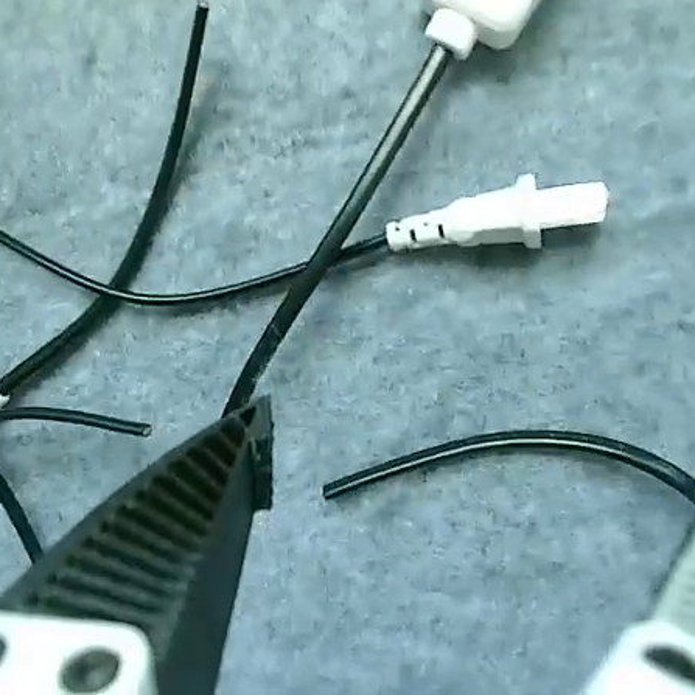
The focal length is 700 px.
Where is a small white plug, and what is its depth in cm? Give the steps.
Location: (513, 213)
Edges: (421, 213), (605, 209)
Size in the image = sqrt((605 - 421)^2 + (213 - 209)^2) = 184 px
Actual size ≈ 4.4 cm
Distance = focal length * actual size / size in the image = 700 * 4.4 / 184 = 16.7 cm
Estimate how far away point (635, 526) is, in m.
0.186
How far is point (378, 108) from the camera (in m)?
0.192
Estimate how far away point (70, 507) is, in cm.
22.0
